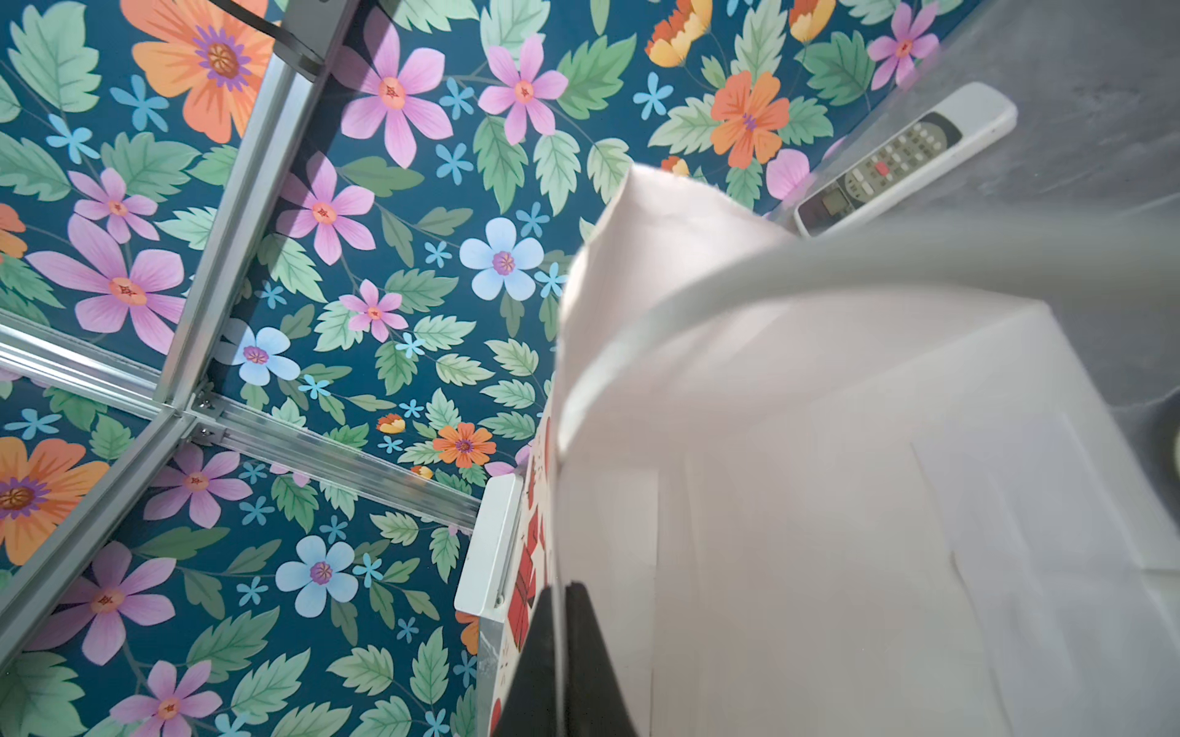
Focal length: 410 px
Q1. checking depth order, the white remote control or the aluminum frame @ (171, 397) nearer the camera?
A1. The white remote control is closer.

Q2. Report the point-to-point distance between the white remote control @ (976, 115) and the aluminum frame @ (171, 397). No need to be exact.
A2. 74 centimeters or so.

